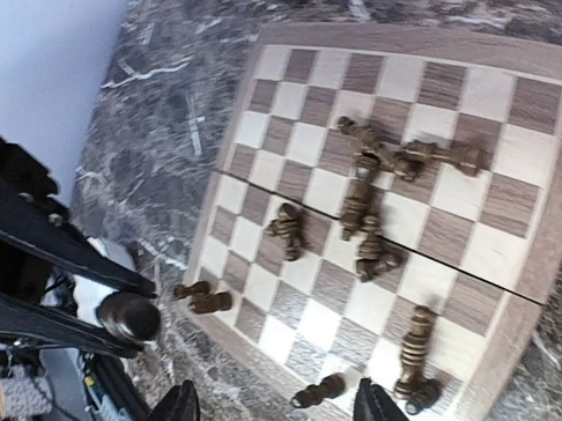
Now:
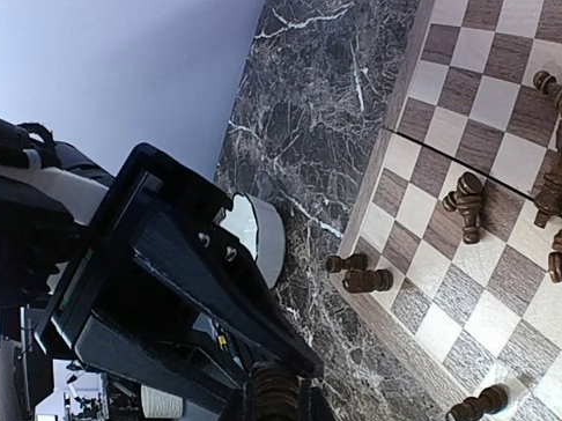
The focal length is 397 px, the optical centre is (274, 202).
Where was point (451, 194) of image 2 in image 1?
[273, 222]
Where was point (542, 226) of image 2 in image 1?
[347, 239]
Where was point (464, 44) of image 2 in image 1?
[282, 96]
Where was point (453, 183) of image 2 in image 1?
[275, 213]
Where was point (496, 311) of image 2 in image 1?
[321, 313]
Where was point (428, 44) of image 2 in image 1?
[253, 96]
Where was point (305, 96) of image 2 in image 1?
[149, 143]
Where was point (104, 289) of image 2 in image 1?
moved
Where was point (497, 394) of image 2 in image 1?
[334, 381]
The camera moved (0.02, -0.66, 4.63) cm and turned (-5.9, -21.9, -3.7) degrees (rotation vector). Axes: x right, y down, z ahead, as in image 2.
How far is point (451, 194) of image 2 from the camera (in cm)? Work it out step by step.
In image 1: (273, 222)
Lens distortion: too large to triangulate
Depth ~ 22.7 cm
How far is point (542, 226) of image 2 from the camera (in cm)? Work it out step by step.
In image 1: (347, 239)
Lens distortion: too large to triangulate
Depth ~ 16.7 cm
